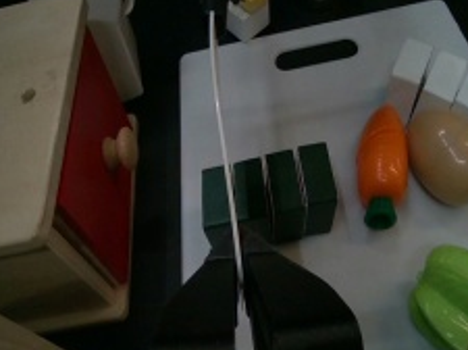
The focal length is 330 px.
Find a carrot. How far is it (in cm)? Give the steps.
Position in the image: (381, 155)
Edge pixels: (358, 166), (406, 166)
Size in pixels = 406 - 358 = 48 px
Physical size ~ 2.9 cm
Distance = focal length * physical size / size in pixels = 330 * 2.9 / 48 = 19.9 cm
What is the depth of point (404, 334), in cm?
19.6
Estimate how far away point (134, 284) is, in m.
0.235
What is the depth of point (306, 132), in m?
0.267
